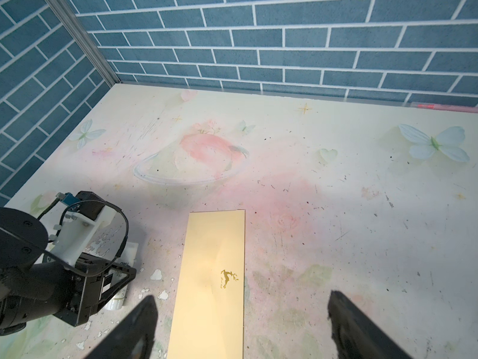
The side of the gripper that the white glue stick @ <128, 255> is on is the left.
The approach-axis offset between the TCP and the white glue stick @ <128, 255> is 225 mm.
